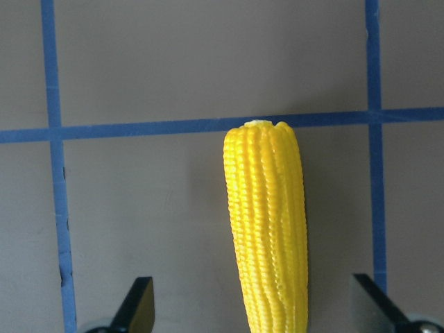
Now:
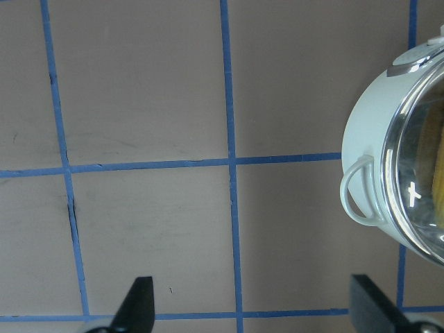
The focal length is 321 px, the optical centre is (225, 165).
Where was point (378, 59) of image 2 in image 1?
out of view
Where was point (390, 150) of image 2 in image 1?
out of view
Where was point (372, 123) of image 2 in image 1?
out of view
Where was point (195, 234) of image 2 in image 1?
out of view
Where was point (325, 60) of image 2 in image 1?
out of view
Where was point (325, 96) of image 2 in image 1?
out of view
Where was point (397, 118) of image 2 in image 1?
out of view
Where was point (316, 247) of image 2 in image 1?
out of view
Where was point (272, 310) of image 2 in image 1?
out of view
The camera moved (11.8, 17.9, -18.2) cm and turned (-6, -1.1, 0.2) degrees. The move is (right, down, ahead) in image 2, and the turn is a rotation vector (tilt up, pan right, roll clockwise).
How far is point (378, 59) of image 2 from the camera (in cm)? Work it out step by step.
Match in image 1: out of view, so can't triangulate
Depth by eye ≈ 42.0 cm
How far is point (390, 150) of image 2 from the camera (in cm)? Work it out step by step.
Match in image 1: out of view, so can't triangulate
Depth by eye ≈ 31.6 cm
